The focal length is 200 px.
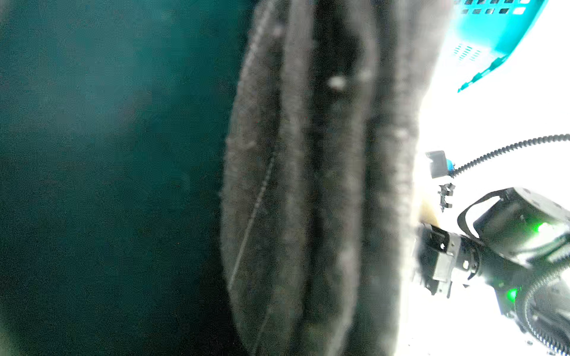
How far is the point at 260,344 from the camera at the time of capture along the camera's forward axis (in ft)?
0.136

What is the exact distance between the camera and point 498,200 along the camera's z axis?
229 millimetres

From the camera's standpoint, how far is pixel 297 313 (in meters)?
0.039

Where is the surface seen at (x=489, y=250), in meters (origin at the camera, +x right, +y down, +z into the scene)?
(0.245, 0.085, 0.235)

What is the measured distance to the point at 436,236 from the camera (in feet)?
0.757

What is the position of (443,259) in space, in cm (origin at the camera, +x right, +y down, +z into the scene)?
(17.7, 8.8, 21.9)

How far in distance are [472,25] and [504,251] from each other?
27.2 centimetres

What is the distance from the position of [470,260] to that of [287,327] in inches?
11.79

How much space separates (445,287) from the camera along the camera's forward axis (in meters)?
0.221

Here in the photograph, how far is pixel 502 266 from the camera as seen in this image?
9.05 inches

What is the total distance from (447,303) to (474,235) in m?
0.085

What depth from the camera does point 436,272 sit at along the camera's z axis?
217mm

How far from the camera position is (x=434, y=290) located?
0.724ft

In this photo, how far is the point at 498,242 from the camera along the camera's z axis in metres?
0.221

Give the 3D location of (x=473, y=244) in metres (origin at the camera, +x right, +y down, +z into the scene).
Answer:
(0.230, 0.079, 0.239)
